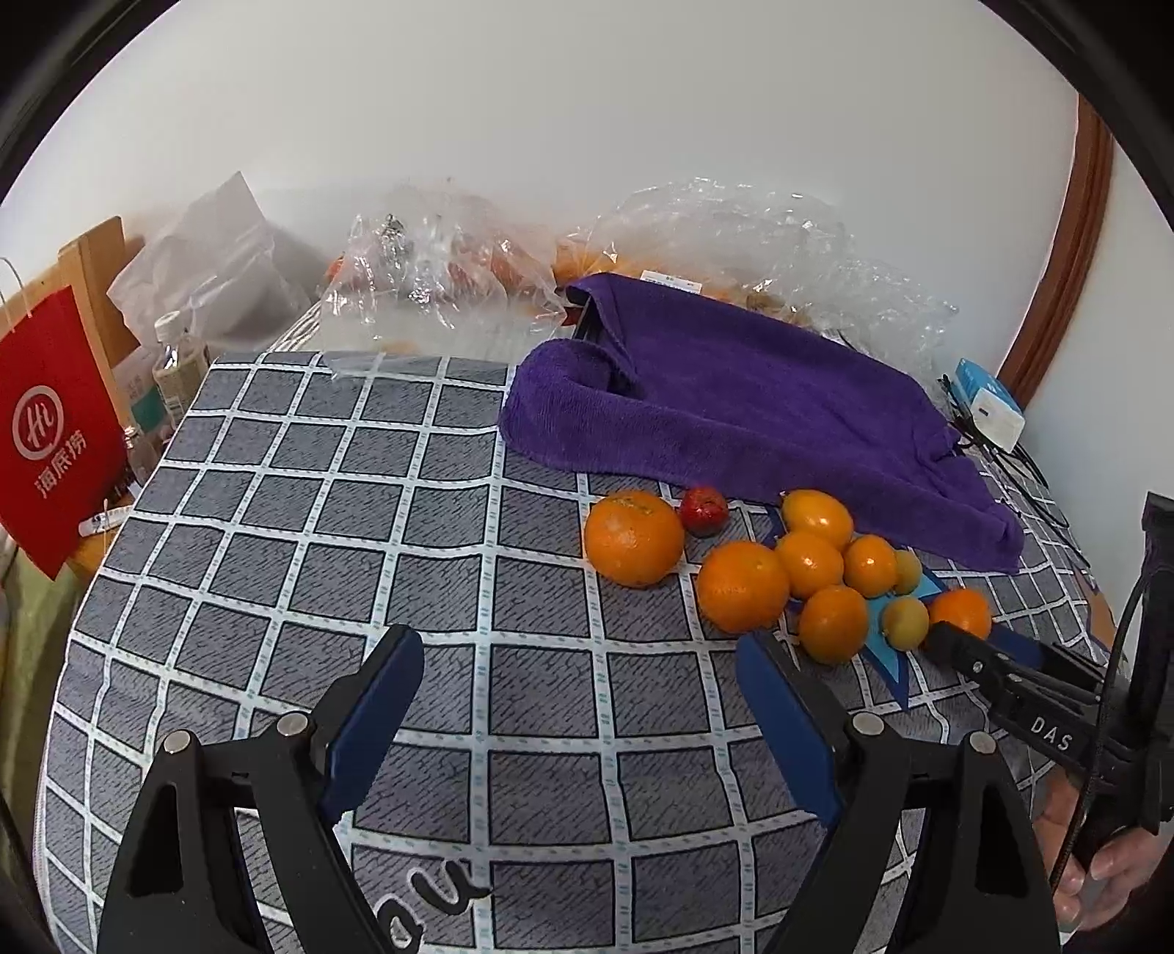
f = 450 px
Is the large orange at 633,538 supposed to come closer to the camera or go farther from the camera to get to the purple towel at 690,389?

Farther.

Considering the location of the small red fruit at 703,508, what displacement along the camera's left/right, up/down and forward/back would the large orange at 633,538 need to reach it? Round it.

Right by 4cm / up by 1cm / forward by 3cm.

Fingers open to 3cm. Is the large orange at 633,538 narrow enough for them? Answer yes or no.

No.

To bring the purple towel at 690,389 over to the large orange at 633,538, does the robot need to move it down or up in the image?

Down.

